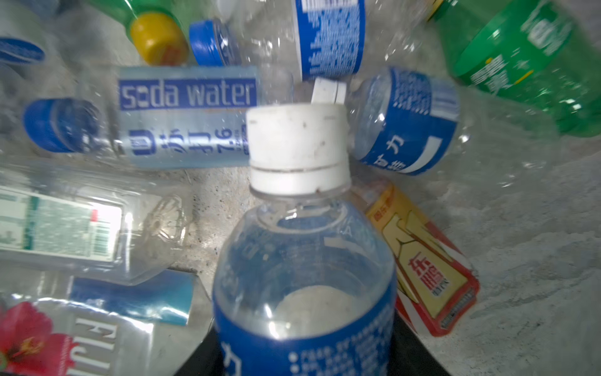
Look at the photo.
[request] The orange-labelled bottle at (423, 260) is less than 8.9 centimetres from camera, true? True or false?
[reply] false
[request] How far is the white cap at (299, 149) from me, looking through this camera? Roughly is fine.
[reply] approx. 7 centimetres
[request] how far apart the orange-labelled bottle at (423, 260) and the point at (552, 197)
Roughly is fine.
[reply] approx. 18 centimetres
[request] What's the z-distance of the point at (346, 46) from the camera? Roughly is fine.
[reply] approx. 13 centimetres
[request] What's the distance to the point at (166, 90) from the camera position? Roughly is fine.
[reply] approx. 12 centimetres
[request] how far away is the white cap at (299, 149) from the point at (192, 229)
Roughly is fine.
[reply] approx. 15 centimetres
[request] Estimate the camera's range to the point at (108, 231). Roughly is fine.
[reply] approx. 11 centimetres
